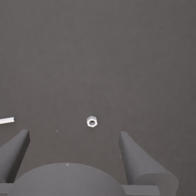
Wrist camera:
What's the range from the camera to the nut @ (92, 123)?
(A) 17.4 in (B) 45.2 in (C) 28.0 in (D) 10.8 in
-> (D)
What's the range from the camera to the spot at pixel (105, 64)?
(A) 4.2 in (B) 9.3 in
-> (B)
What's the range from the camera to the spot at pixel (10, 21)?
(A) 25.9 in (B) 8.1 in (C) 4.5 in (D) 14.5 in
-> (B)
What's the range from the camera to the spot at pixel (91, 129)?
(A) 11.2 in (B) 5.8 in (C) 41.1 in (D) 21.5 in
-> (A)
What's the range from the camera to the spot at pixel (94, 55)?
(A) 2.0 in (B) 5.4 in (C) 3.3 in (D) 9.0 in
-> (D)
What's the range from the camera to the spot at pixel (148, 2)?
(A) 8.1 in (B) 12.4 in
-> (A)
